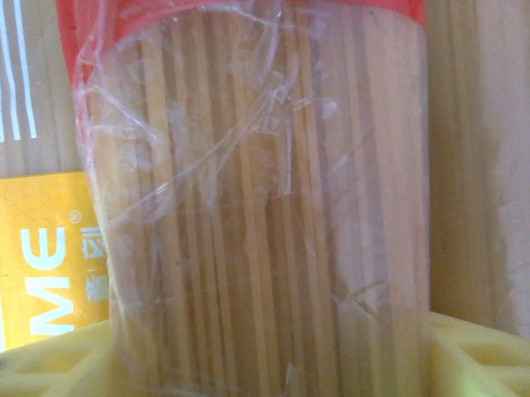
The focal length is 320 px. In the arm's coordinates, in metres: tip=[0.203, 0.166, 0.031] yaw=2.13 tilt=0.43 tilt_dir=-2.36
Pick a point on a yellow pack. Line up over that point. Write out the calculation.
Yellow pack: at (54, 280)
Spot straight below the gripper: (273, 325)
Offset right in the image ~ -0.062 m
Offset up in the image ~ 0.014 m
Image right, in the arm's axes = (cos(yaw), sin(yaw)) = (cos(2.13), sin(2.13)) = (-0.531, 0.848)
Image up, in the arm's axes = (-sin(yaw), cos(yaw)) = (-0.848, -0.531)
Move = offset right * image right + offset up * image up = -0.062 * (-0.531, 0.848) + 0.014 * (-0.848, -0.531) = (0.021, -0.060) m
New position = tip + move = (0.203, 0.166) + (0.021, -0.060) = (0.224, 0.106) m
Distance to move = sqrt(0.021**2 + (-0.060)**2) = 0.064 m
Lined up before the move (within 0.02 m)? 0.064 >= 0.02, so no
